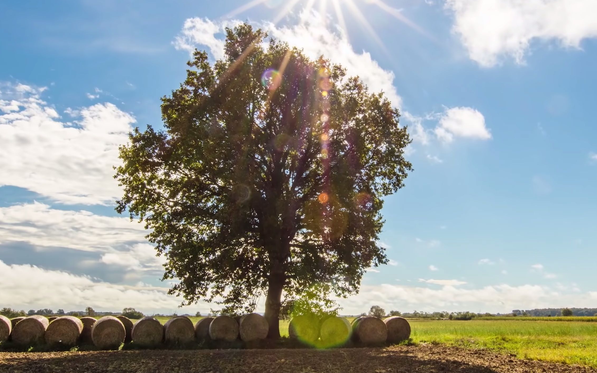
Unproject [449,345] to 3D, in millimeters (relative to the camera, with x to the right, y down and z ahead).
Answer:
(7548, 7881, 25428)

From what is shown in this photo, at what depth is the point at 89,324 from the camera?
24.7 meters

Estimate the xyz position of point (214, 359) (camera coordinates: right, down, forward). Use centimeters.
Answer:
(-279, 579, 1757)

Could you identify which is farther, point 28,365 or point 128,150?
point 128,150

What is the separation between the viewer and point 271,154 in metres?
26.3

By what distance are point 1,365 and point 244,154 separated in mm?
12890

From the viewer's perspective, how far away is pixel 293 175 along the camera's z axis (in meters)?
26.9

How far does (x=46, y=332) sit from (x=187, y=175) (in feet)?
30.7

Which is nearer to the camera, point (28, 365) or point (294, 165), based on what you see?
point (28, 365)

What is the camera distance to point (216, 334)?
24.3 meters

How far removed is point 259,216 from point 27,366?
13022 millimetres

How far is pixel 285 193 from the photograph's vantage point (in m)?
25.6

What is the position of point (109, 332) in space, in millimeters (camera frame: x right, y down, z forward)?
(-8262, 6418, 23266)

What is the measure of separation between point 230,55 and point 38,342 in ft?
53.1

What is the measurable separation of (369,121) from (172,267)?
12629mm

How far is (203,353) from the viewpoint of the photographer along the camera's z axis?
19.8 m

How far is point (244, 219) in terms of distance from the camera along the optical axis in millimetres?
25167

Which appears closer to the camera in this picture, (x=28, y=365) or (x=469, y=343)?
(x=28, y=365)

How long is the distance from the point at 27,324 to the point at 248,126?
13.1 metres

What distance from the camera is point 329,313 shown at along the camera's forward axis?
2617 cm

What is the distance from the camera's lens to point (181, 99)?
87.8ft
